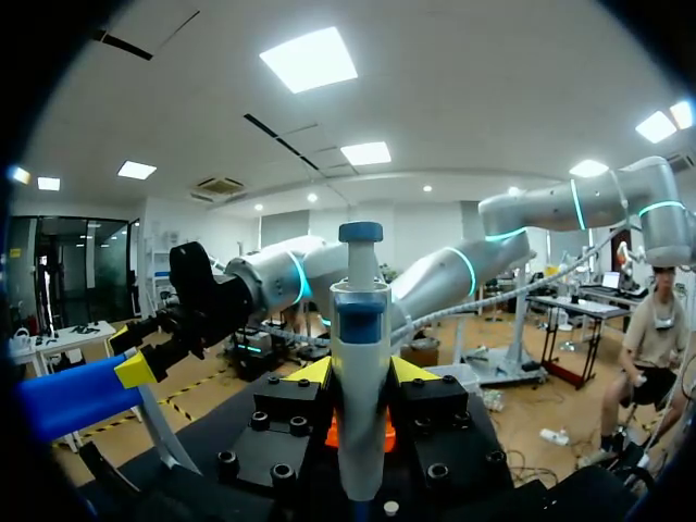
Which is nearer to us in this shot, pixel (485, 113) or pixel (258, 193)? pixel (485, 113)
Kindly provide the distance between pixel (258, 193) and pixel (219, 216). Roughly is fine. 1.6 metres
From the camera's point of view, how much farther is pixel (480, 194) than pixel (514, 412)? Roughly is fine. 3.0 metres
